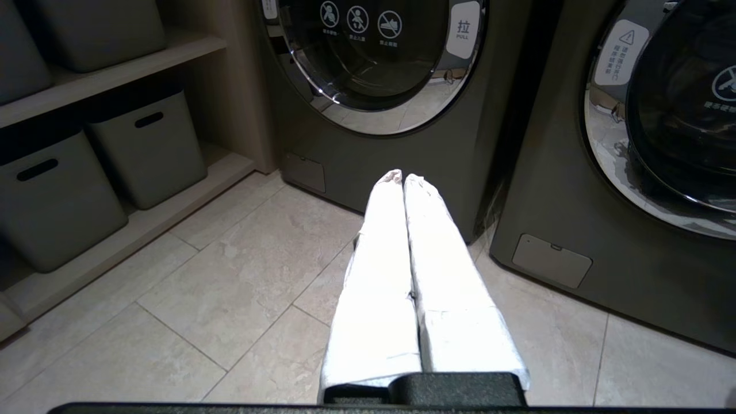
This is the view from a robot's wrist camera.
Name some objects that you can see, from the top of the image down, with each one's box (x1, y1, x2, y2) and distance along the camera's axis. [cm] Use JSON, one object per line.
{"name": "dark gray washing machine", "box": [490, 0, 736, 352], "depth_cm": 71.5}
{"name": "dark gray washing machine", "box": [258, 0, 561, 241], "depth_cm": 91.6}
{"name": "gray storage bin", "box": [21, 0, 166, 72], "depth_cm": 83.0}
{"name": "wooden shelf", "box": [0, 28, 227, 128], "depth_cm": 101.5}
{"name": "gray storage bin", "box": [87, 83, 207, 209], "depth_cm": 102.2}
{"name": "gray storage bin", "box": [0, 120, 128, 272], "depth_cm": 89.2}
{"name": "wooden shelf", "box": [3, 142, 255, 323], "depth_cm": 90.7}

